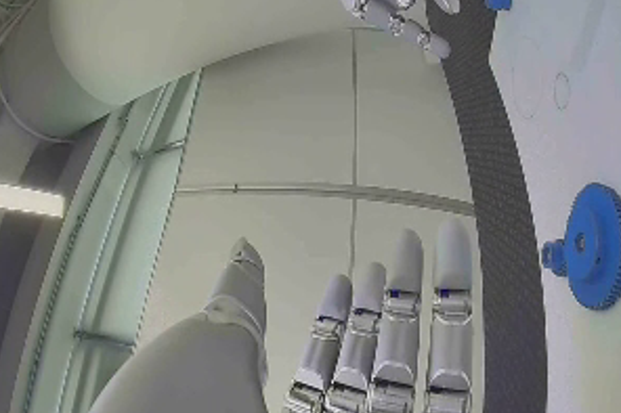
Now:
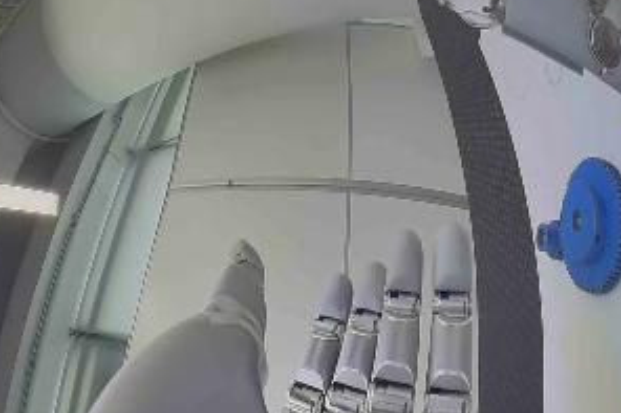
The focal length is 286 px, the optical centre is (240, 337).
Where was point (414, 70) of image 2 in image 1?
[419, 76]
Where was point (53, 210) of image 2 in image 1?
[59, 212]
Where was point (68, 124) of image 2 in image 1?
[73, 126]
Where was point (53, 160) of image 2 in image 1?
[58, 161]
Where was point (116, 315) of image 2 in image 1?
[120, 316]
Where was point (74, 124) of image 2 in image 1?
[80, 126]
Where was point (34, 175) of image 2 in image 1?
[40, 176]
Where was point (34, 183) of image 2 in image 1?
[40, 184]
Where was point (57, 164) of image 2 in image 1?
[63, 166]
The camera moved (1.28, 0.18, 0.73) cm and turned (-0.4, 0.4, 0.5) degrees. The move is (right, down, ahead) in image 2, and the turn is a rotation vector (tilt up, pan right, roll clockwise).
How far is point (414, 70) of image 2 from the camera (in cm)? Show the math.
In image 1: (419, 76)
Lens distortion: too large to triangulate
Depth ≈ 83.0 cm
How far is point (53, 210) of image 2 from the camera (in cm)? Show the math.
In image 1: (59, 212)
Lens distortion: too large to triangulate
Depth ≈ 135.2 cm
